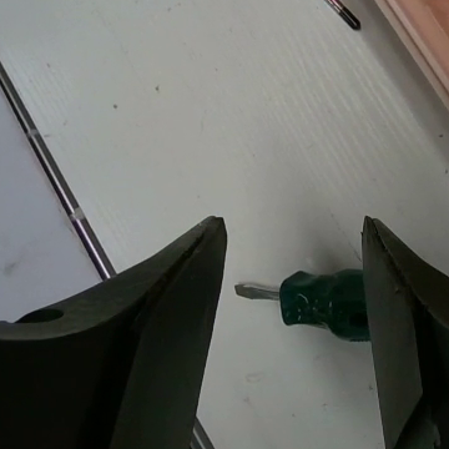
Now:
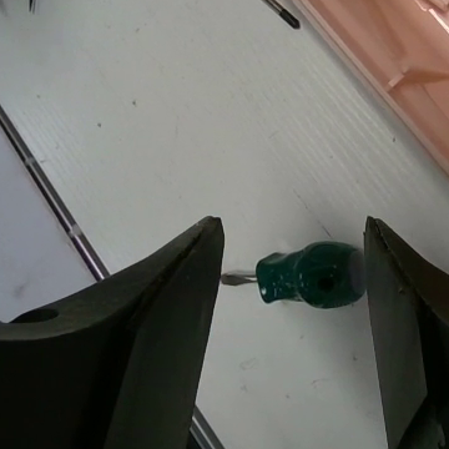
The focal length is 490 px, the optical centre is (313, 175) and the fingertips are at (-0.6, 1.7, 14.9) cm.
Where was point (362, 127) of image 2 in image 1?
[412, 153]
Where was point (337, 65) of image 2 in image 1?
[394, 82]
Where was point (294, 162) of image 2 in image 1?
[332, 179]
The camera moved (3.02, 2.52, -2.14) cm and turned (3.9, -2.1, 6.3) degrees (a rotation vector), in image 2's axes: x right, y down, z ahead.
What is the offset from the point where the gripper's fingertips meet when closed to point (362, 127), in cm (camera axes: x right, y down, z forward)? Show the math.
Same point in image 1: (412, 153)
Lens distortion: small
With the camera's turn undone = (412, 153) rotated by (-3.9, 2.1, -6.3) degrees = (429, 174)
Disparity in x = 429 - 362 = 67 px
Pixels from centre = 429 - 313 = 116 px
Depth = (focal length × move right - pixels from centre × move ahead) / disparity = (490 × 3.02 - 116 × (-2.14)) / 67 = (1479.8 - (-248.24)) / 67 = 1728.04 / 67 = 25.8 cm
Right of the camera = (x - centre x) × depth / focal length = (362 - 313) × 25.8 / 490 = 2.6 cm
Down from the camera = (y - centre y) × depth / focal length = (127 - 175) × 25.8 / 490 = -2.5 cm
From the fingertips = (right, down, depth) - fingertips = (2.6, -2.5, 25.8) - (-0.6, 1.7, 14.9) = (3.2, -4.2, 10.9) cm
If I closed now, would that point be between the fingertips? no
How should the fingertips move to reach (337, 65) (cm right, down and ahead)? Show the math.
Same point in image 1: (394, 82)
Lens distortion: small
With the camera's turn undone = (394, 82) rotated by (-3.9, 2.1, -6.3) degrees = (403, 106)
Disparity in x = 403 - 337 = 66 px
Pixels from centre = 403 - 313 = 90 px
Depth = (focal length × move right - pixels from centre × move ahead) / disparity = (490 × 3.02 - 90 × (-2.14)) / 66 = (1479.8 - (-192.6)) / 66 = 1672.4 / 66 = 25.3 cm
Right of the camera = (x - centre x) × depth / focal length = (337 - 313) × 25.3 / 490 = 1.2 cm
Down from the camera = (y - centre y) × depth / focal length = (65 - 175) × 25.3 / 490 = -5.7 cm
From the fingertips = (right, down, depth) - fingertips = (1.2, -5.7, 25.3) - (-0.6, 1.7, 14.9) = (1.8, -7.4, 10.4) cm
If I closed now, would that point be between the fingertips? no
